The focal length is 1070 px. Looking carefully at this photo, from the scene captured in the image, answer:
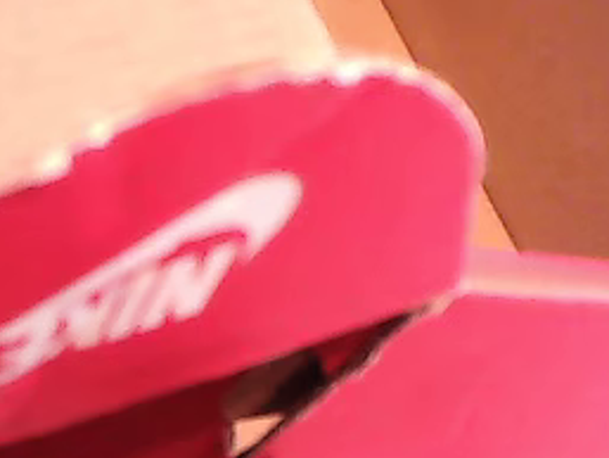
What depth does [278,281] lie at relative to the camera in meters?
0.089

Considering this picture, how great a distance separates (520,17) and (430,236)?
0.268m

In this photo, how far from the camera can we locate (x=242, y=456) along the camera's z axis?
0.127m

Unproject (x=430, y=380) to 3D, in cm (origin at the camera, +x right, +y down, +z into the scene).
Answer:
(1.5, 1.8, 12.9)

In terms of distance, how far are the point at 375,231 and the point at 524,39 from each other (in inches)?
10.64

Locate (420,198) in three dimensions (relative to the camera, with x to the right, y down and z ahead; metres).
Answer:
(0.009, -0.002, 0.088)

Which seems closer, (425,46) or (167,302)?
(167,302)

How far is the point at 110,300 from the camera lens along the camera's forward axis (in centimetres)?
8.0

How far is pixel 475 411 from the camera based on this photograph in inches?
5.67

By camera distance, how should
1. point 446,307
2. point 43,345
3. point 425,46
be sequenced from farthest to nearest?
point 425,46 → point 446,307 → point 43,345

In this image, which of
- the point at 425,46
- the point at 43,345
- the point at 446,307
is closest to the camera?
the point at 43,345

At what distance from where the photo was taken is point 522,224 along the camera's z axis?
34.3cm

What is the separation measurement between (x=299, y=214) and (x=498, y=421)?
0.079 metres

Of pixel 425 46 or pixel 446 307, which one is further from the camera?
pixel 425 46

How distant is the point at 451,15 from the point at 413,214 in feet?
0.955

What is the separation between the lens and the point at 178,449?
135 mm

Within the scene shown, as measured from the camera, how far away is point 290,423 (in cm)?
12.4

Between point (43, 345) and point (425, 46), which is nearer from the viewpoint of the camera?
point (43, 345)

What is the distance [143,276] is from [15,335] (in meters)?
0.011

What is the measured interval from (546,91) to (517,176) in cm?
2.7

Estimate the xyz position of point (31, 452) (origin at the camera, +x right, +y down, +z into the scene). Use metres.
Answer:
(-0.043, 0.036, 0.167)

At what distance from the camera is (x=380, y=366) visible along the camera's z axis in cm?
12.0

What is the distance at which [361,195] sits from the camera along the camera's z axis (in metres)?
0.084
